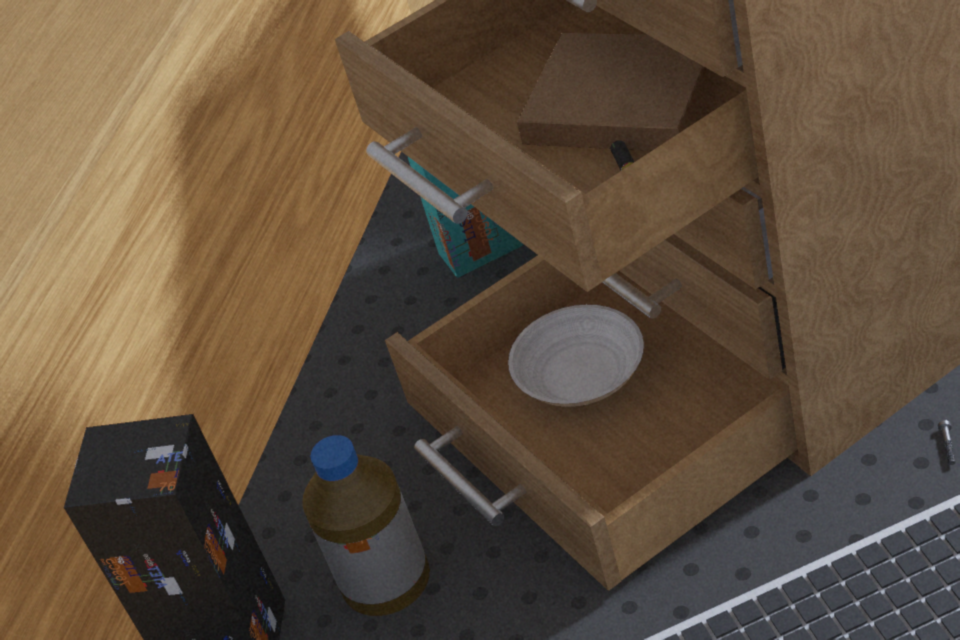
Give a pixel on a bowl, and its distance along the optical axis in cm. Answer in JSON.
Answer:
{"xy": [576, 355], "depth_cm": 136.0}

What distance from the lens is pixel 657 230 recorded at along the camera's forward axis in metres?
1.044

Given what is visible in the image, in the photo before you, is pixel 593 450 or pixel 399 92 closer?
pixel 399 92

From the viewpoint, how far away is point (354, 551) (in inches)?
46.78

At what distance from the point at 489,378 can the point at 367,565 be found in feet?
0.749

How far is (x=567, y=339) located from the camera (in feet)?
4.493

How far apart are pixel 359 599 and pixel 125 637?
0.455 m

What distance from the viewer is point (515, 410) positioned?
133.8 cm

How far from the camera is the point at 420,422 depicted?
4.498ft

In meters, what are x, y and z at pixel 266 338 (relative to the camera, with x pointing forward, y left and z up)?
(1.850, 0.231, -0.020)

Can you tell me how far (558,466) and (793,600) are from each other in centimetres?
21.9

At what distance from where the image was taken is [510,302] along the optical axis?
53.95 inches

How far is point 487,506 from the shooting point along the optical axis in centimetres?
121.9

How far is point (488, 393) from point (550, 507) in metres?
0.179

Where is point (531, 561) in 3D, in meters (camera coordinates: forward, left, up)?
(1.245, -0.038, -0.176)

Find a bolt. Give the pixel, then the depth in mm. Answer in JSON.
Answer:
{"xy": [947, 440], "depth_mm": 1230}

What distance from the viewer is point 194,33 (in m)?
1.683

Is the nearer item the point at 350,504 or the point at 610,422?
the point at 350,504

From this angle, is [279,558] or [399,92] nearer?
[399,92]
